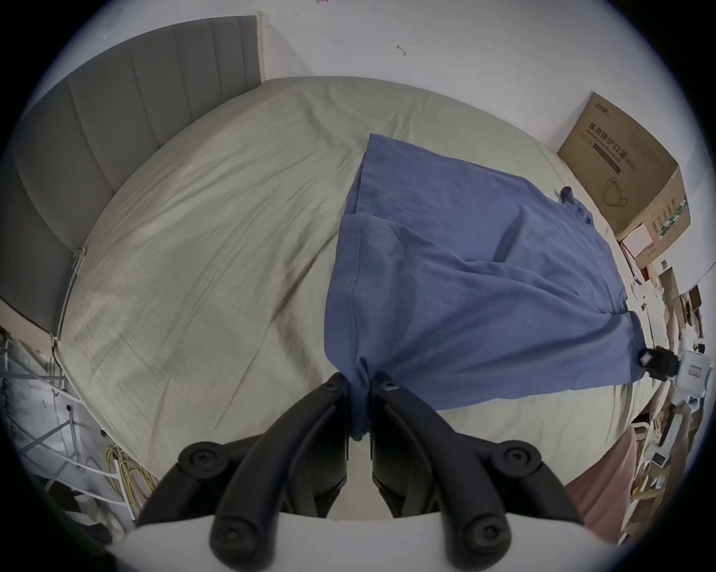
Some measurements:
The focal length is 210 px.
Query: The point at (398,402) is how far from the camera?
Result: 7.5 cm
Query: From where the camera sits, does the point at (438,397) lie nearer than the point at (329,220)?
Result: yes
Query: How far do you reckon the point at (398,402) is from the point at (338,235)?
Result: 14.9 cm
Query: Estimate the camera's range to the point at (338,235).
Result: 18.8 cm
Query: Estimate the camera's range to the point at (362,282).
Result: 16.3 cm
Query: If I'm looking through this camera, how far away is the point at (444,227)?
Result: 20.5 cm
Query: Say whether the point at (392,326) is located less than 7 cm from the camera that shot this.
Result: no
